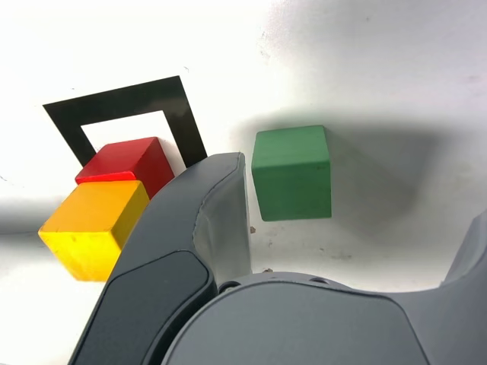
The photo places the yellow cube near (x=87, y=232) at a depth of 14 cm.
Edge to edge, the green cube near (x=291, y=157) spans 4 cm.
